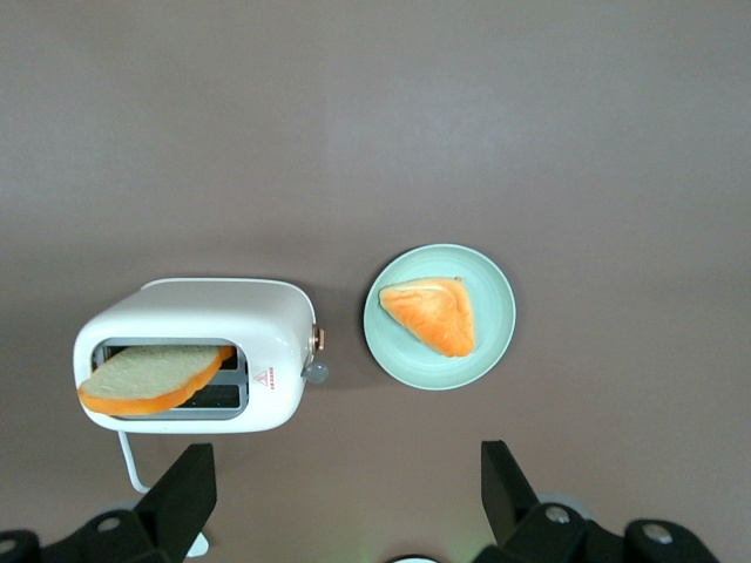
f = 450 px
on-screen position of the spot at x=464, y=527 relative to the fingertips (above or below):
below
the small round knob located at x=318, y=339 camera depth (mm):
571
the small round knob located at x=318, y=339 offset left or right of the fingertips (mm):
left 71
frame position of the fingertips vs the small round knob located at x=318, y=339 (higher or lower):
lower
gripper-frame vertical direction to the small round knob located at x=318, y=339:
down
